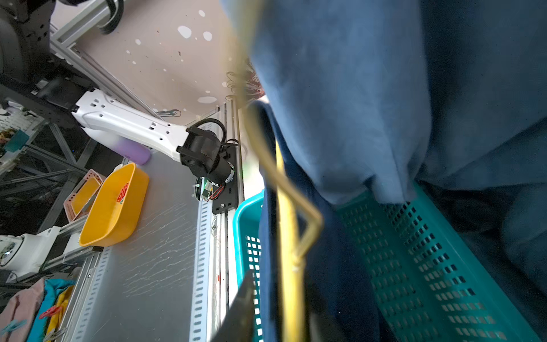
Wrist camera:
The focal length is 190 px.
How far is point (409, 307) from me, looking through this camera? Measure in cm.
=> 26.3 cm from the camera.
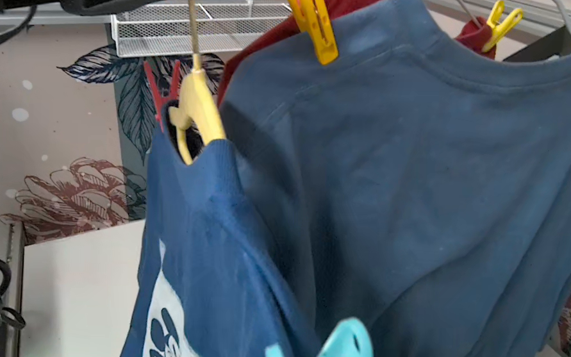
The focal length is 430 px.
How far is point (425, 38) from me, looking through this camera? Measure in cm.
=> 27.3 cm from the camera.
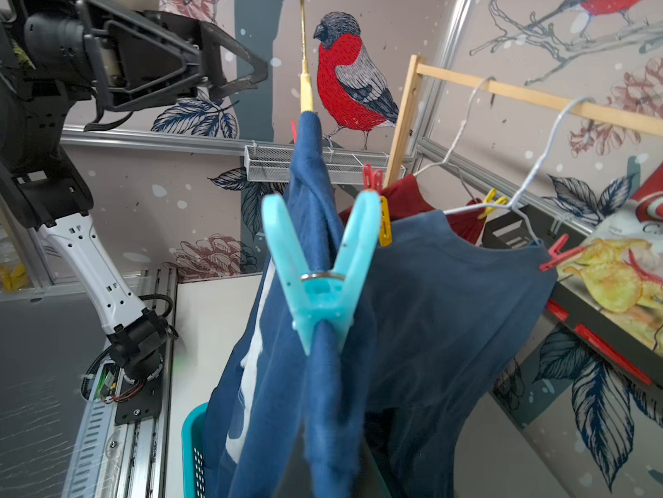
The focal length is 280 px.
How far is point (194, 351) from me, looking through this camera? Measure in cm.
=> 64.4 cm from the camera.
